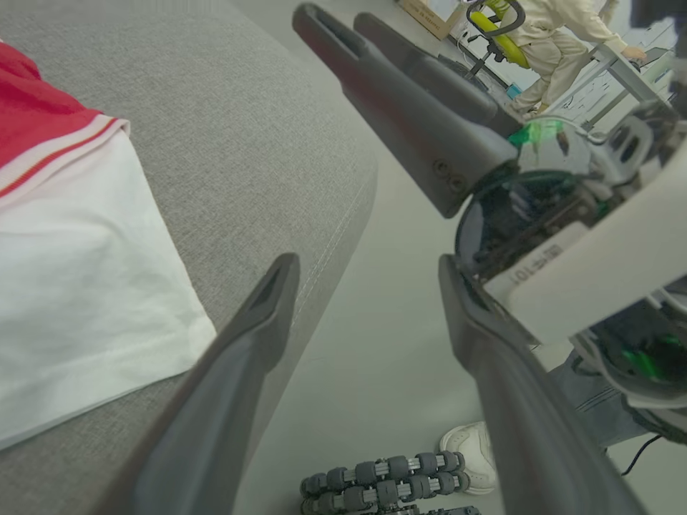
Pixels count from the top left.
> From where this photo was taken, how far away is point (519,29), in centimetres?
About 190.2 centimetres
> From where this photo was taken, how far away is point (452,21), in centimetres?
About 282.4 centimetres
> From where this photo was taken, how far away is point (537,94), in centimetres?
About 220.7 centimetres
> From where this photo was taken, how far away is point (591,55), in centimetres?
About 186.1 centimetres
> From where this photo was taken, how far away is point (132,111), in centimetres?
About 23.7 centimetres
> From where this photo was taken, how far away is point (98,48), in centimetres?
About 25.9 centimetres
